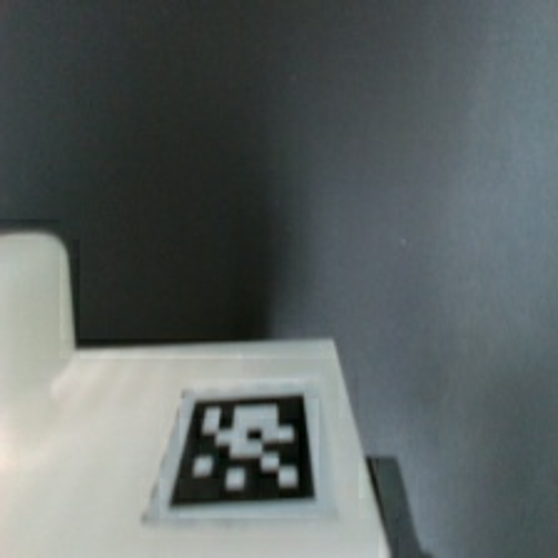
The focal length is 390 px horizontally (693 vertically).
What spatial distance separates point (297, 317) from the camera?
107 mm

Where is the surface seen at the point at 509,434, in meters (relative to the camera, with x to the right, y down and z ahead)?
(0.066, 0.026, 0.114)

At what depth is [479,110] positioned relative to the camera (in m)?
0.103

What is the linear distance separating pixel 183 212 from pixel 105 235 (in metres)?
0.020

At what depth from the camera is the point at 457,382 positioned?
4.40 inches

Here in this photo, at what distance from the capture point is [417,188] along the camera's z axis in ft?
0.343

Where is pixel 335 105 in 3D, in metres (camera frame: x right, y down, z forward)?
(0.013, -0.024, 0.101)

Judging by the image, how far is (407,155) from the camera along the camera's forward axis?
103mm

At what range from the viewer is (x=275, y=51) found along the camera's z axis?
0.099 m

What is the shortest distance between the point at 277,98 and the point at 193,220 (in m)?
0.028

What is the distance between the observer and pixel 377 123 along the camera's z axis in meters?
0.102

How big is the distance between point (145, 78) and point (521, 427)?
0.117m

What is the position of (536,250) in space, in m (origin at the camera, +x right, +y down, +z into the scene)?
(0.070, -0.004, 0.108)

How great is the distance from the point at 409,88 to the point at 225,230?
5.2 cm

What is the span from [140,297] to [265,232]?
0.034 m

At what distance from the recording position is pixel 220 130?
100 mm

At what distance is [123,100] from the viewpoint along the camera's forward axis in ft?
0.323

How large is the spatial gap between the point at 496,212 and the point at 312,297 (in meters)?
0.051
